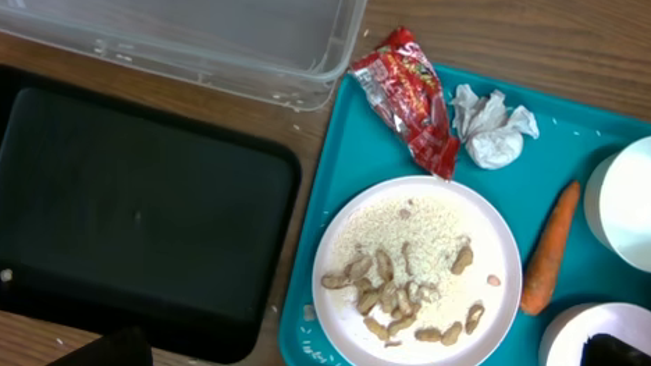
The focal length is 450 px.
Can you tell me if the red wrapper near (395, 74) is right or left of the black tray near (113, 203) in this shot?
right
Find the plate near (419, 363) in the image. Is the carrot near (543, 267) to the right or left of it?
right
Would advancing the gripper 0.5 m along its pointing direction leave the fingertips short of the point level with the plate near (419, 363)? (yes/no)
no
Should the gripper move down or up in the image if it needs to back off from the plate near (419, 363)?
up
